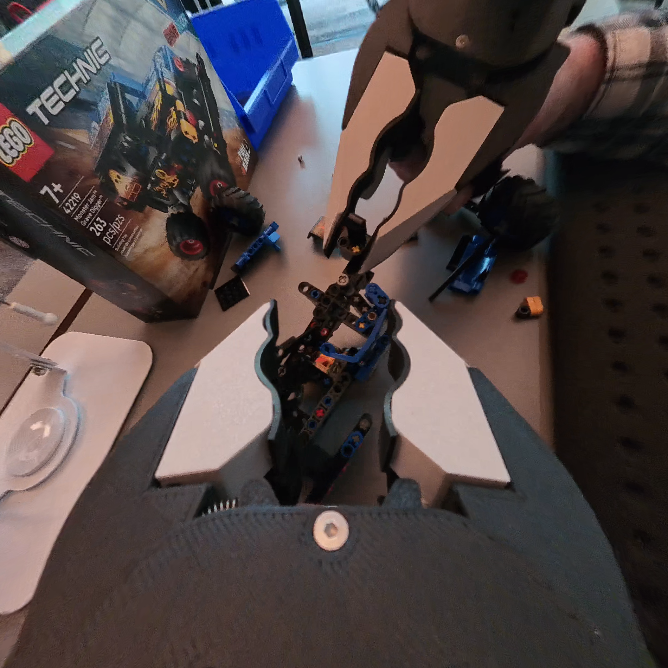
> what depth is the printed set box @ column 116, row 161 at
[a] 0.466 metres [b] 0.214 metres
b
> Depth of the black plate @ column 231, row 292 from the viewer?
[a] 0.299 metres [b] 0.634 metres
a
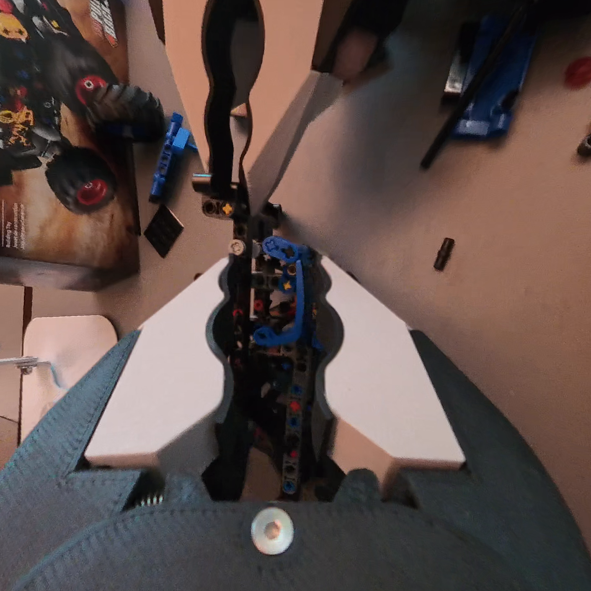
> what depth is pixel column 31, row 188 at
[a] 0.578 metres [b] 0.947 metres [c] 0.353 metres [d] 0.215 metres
d
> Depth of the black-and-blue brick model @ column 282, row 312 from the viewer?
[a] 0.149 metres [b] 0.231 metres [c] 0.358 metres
a
